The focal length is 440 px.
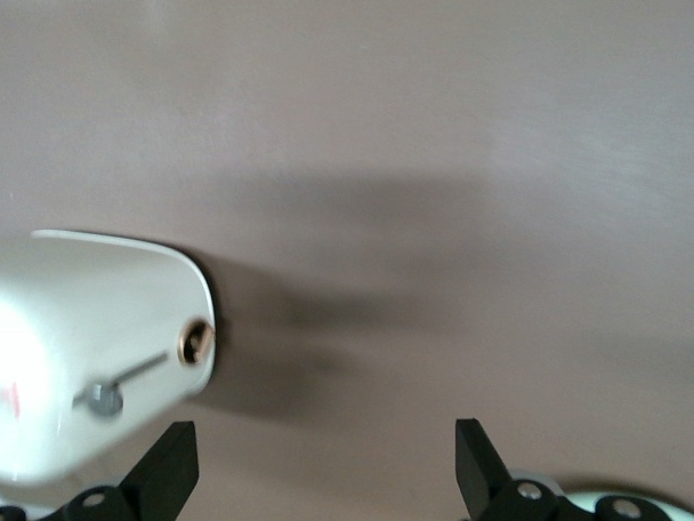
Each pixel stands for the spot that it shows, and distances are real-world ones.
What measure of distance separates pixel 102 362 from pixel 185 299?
9.0 cm

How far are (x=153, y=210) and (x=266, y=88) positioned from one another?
154 mm

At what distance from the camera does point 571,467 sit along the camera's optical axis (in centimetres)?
32.4

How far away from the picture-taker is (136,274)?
0.341 metres

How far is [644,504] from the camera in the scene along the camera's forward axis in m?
0.086

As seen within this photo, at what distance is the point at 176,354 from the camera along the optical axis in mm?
341

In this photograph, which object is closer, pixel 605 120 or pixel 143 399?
pixel 605 120

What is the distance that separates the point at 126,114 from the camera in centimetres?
39.8

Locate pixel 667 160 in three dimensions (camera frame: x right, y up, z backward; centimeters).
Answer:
(20.5, 6.4, -27.5)

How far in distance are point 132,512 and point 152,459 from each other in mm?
16

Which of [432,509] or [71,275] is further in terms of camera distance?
[432,509]

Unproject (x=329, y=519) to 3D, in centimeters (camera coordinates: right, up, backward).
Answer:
(-1.6, -24.0, -40.1)

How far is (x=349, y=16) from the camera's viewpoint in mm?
323

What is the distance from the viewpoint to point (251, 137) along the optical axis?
363 mm

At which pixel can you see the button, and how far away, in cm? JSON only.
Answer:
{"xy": [99, 397], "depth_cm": 27.4}

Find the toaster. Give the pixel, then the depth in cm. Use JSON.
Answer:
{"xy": [91, 336], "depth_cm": 27.8}

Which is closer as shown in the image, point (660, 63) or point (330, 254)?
point (660, 63)

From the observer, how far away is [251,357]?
0.398 meters

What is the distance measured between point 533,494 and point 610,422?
0.274 metres
